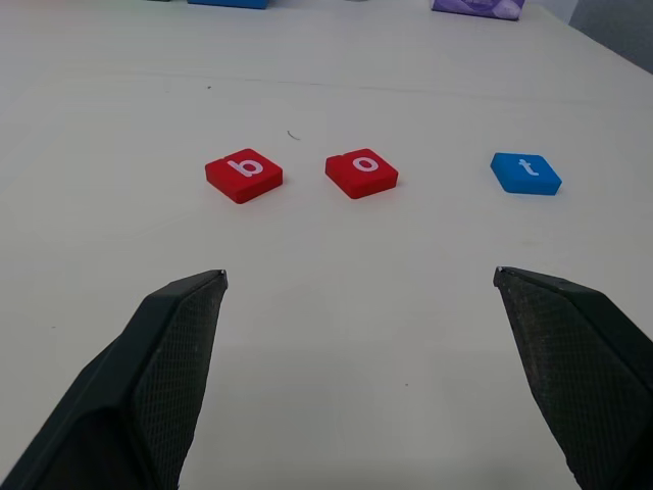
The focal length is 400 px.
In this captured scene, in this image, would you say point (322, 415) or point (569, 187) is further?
point (569, 187)

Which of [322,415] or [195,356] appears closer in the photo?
[195,356]

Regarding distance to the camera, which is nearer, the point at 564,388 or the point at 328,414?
the point at 564,388

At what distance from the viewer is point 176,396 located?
2.76 inches

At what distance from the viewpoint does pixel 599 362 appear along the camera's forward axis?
0.218ft

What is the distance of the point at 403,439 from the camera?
0.131 meters

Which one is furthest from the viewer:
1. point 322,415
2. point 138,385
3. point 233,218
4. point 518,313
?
point 233,218

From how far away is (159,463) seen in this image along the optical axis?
0.064 meters

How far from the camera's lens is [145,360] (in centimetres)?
6.2

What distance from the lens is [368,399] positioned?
14.2cm

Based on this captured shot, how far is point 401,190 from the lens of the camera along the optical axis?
24.7 cm

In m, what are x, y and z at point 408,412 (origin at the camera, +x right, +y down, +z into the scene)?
(0.030, 0.058, 0.138)

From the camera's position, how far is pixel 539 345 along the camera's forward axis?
0.277 feet

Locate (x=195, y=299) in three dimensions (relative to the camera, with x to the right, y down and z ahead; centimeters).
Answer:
(-2.5, 1.1, 8.2)

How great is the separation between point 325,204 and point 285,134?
3.13 inches

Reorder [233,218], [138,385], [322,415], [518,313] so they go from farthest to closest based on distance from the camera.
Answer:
[233,218], [322,415], [518,313], [138,385]

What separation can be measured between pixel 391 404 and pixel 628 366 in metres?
0.091

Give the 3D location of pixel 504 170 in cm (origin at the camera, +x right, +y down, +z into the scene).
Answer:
(11.7, -4.7, 25.4)

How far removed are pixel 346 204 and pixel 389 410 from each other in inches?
4.85

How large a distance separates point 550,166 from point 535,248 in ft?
0.323

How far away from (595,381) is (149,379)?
0.073 meters

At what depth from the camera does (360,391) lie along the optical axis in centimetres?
14.4
